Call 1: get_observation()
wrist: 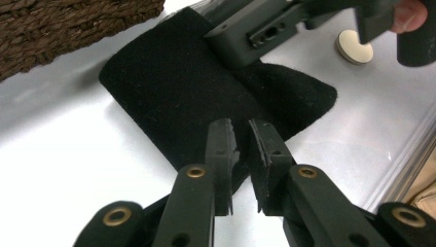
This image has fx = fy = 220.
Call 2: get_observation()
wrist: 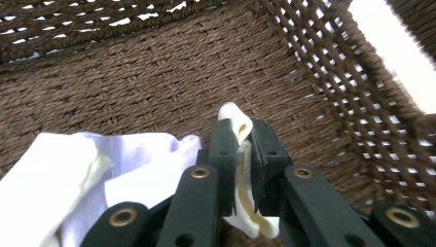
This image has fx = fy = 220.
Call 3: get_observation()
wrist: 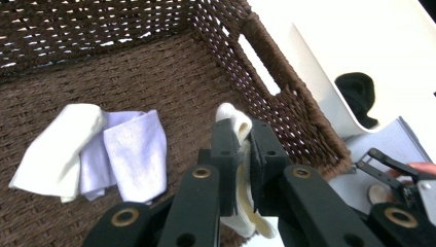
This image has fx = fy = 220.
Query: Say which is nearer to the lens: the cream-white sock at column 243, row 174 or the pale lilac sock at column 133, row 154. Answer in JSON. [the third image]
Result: {"estimate": "cream-white sock"}
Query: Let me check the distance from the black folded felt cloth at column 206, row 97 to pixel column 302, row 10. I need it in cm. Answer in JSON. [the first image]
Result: {"estimate_cm": 5.9}
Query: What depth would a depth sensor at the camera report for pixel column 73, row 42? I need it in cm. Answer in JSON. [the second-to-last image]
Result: {"estimate_cm": 17.4}
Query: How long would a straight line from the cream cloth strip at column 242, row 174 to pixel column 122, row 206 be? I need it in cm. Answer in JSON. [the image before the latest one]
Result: {"estimate_cm": 5.2}
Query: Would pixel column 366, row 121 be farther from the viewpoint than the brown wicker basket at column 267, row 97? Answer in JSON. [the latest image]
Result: {"estimate": true}
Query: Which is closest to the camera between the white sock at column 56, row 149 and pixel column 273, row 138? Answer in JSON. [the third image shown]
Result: {"estimate": "pixel column 273, row 138"}
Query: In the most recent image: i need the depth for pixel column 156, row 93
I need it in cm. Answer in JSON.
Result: {"estimate_cm": 28.9}
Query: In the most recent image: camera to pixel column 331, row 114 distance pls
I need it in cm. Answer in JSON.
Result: {"estimate_cm": 30.5}
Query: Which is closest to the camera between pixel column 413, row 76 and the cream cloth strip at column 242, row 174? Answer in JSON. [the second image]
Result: {"estimate": "cream cloth strip at column 242, row 174"}
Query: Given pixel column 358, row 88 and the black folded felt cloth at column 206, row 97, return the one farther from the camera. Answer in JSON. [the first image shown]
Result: {"estimate": "pixel column 358, row 88"}
